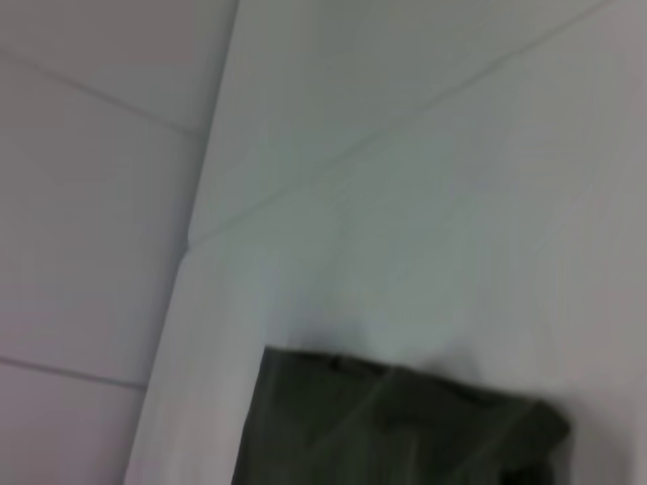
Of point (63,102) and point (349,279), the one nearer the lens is point (349,279).
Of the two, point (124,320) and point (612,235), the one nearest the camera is point (612,235).
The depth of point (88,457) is 77.4 centimetres.
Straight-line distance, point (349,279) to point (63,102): 58.6 centimetres.
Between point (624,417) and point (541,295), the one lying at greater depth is point (541,295).
